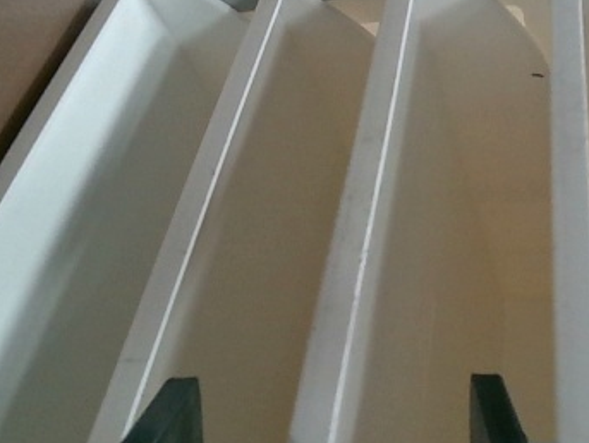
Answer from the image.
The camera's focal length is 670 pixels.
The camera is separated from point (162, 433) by 140 mm.
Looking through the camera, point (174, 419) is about 147 mm away.
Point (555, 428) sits 162 mm from the camera.
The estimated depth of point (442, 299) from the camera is 253 mm.
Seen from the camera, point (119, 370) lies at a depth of 216 mm.
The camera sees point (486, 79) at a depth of 274 mm.
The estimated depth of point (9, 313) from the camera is 255 mm.
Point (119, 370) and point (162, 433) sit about 81 mm from each other.
